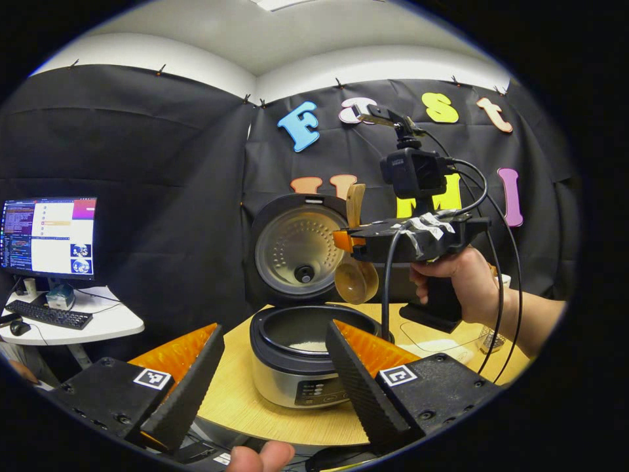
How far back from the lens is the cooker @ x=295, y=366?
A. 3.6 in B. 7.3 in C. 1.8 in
B.
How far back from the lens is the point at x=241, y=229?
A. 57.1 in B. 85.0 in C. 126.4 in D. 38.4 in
D.
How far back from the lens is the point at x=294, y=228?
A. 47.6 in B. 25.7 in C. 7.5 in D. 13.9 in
D.
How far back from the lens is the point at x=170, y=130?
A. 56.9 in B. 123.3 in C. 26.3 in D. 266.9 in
C.
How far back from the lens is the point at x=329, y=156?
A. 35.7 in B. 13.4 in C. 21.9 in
A.
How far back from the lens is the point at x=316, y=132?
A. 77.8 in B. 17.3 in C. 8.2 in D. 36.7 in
D.
